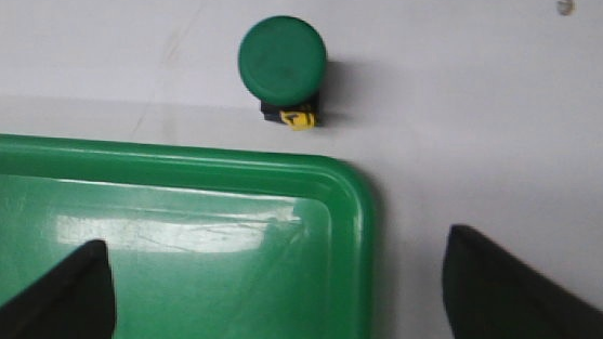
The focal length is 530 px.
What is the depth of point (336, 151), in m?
0.294
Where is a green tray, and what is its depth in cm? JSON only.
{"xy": [240, 252], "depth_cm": 29.1}
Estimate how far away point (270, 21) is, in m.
0.232
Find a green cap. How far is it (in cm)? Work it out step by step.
Pixel: (282, 59)
Edges: (282, 16), (282, 105)
Size in the image = 105 - 16 = 89 px
Real size ≈ 3.9 cm
Depth = focal length × real size / size in the image = 530 × 3.9 / 89 = 23.2 cm
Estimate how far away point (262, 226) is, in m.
0.292
